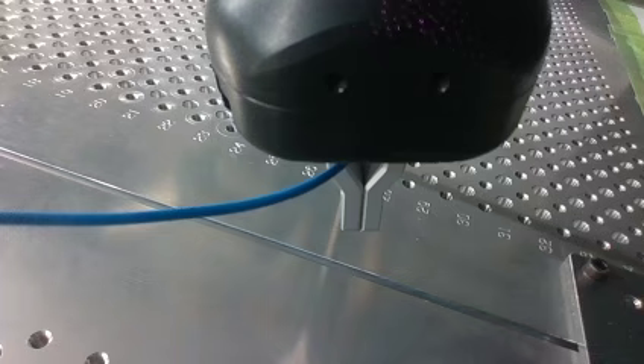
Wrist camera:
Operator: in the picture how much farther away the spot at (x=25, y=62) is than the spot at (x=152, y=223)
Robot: 0.076 metres
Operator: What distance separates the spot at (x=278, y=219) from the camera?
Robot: 0.204 metres
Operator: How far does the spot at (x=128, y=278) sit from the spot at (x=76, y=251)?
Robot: 0.024 metres
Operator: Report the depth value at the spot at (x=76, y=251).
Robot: 0.173 metres
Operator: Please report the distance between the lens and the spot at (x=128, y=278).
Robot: 0.167 metres
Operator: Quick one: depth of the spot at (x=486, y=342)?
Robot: 0.174 metres
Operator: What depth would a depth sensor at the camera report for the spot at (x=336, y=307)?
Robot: 0.174 metres
